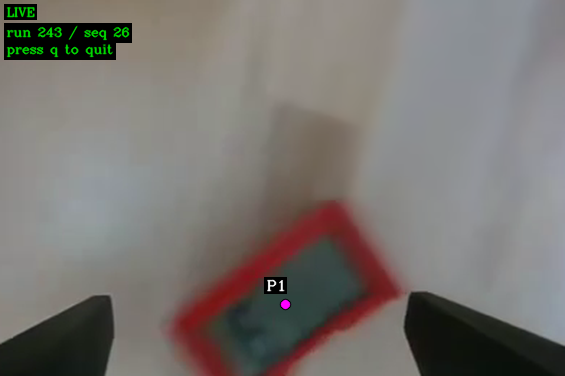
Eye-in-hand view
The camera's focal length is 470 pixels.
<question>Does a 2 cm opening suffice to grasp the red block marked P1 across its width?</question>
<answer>no</answer>
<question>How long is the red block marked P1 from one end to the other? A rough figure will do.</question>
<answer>approximately 7 cm</answer>
